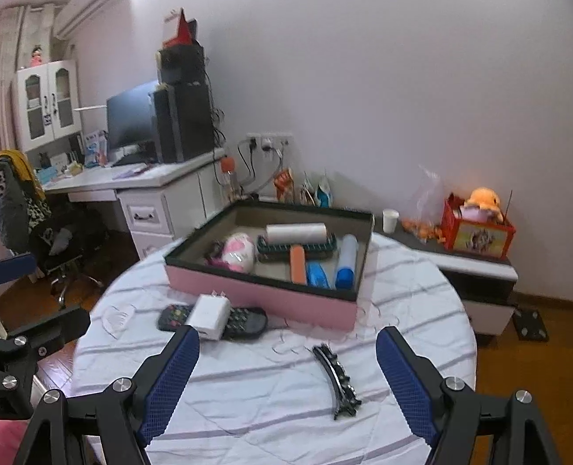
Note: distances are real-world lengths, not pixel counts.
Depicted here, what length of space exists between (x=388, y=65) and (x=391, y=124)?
0.27m

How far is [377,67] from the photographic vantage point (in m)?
0.97

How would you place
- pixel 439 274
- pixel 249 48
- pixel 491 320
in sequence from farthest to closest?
pixel 249 48 → pixel 491 320 → pixel 439 274

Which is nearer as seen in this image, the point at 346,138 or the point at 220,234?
the point at 220,234

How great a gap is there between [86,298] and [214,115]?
138.6 cm

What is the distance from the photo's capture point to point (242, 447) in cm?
17.8

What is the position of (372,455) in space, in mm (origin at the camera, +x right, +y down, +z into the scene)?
(74, 186, 163)

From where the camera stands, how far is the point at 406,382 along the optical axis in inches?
3.00

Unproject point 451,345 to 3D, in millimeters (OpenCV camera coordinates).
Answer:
(199, 130, 262)

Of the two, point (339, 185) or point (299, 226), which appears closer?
point (299, 226)

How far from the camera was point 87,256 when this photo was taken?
53.43 inches

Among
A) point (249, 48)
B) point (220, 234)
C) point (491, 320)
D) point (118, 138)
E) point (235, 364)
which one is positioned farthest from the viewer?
point (118, 138)

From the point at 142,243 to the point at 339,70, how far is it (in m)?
1.20

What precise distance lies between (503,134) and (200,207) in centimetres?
145.7

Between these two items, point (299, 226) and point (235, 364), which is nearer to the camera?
point (235, 364)

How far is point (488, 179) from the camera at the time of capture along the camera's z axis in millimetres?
974

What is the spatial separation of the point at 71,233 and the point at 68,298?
1.565 ft

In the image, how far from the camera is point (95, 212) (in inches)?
61.23

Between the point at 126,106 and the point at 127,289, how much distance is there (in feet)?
4.68

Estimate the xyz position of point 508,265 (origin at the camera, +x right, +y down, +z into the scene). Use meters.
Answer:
(0.962, 0.112, 0.877)

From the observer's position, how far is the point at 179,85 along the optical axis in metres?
1.00

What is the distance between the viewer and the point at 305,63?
3.511 ft

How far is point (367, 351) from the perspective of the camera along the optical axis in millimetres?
272
